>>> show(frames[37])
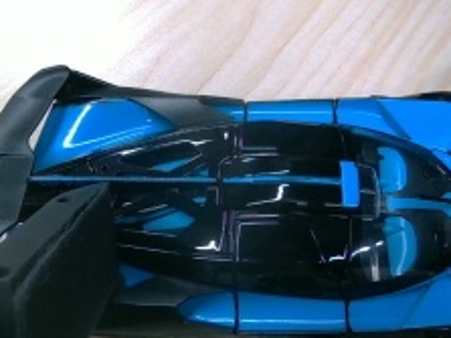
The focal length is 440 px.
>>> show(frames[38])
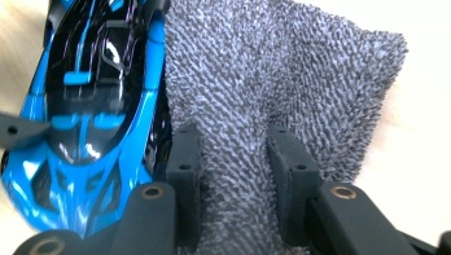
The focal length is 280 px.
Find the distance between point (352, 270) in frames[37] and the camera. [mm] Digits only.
99
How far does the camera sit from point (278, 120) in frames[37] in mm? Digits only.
113
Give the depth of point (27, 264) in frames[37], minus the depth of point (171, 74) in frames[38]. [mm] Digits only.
-32
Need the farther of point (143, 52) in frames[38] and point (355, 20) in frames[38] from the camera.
point (355, 20) in frames[38]
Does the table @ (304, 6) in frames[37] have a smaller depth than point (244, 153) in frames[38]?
no
